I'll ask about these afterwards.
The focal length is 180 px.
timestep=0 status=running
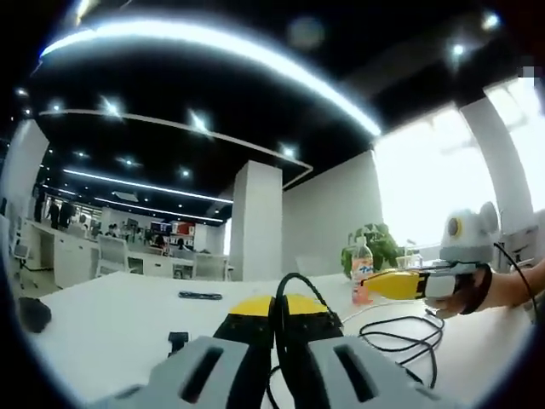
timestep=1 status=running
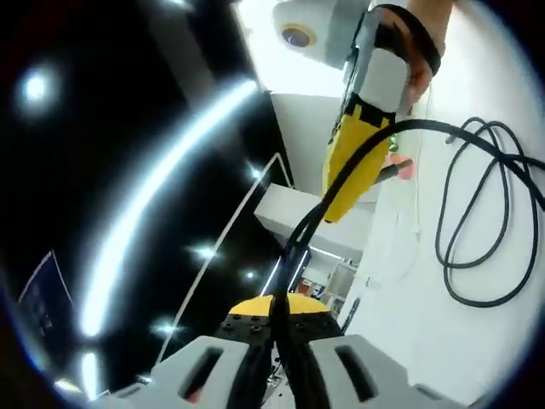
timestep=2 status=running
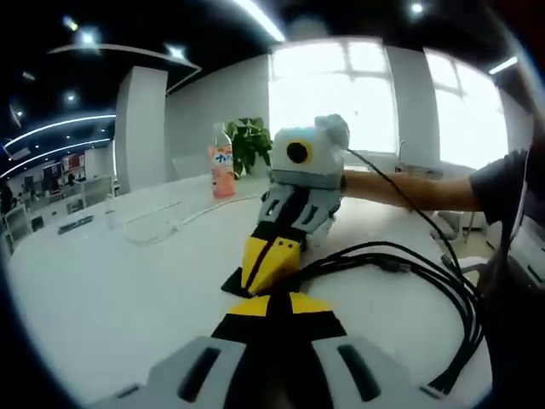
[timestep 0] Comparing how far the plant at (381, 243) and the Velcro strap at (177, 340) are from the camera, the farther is the plant.
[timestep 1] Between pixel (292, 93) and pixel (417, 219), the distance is 2.75 m.
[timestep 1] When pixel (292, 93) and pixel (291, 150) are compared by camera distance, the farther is pixel (291, 150).
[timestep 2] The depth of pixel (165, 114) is 3.06 m.
